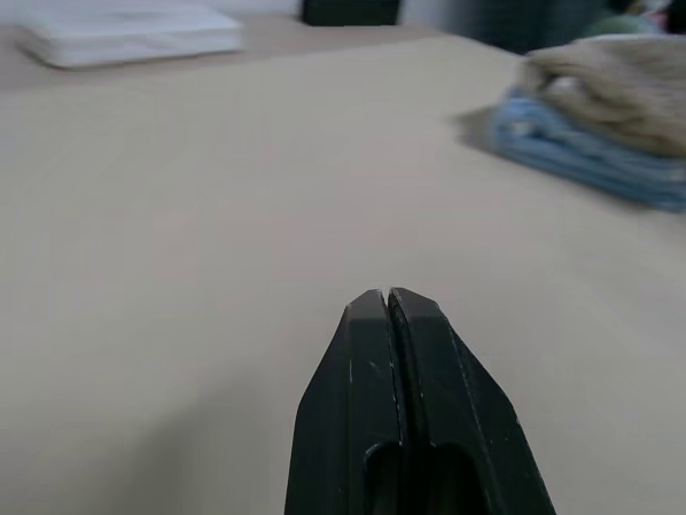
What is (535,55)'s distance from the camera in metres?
0.336

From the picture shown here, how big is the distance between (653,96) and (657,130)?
2.2 cm

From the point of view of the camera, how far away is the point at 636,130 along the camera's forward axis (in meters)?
0.310

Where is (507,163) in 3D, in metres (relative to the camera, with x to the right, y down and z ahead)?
(0.125, -0.072, 0.344)

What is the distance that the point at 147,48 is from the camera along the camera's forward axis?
0.429m

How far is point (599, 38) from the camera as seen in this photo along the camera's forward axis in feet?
1.117

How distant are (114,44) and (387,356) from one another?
0.449 metres

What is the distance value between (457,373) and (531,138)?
32.5 cm

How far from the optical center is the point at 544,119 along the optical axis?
34.1 cm

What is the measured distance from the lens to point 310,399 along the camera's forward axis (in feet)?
0.216

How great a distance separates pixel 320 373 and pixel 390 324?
1.7 centimetres

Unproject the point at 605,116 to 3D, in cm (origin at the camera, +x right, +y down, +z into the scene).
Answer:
(18.4, -10.0, 31.6)

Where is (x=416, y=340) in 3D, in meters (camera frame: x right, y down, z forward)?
(0.012, 0.013, 0.072)

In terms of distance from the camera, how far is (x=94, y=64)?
0.400m

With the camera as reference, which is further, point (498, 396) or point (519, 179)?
point (519, 179)

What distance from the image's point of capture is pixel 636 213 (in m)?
0.306

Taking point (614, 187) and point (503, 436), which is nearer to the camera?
point (503, 436)

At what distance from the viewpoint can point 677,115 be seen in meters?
0.294
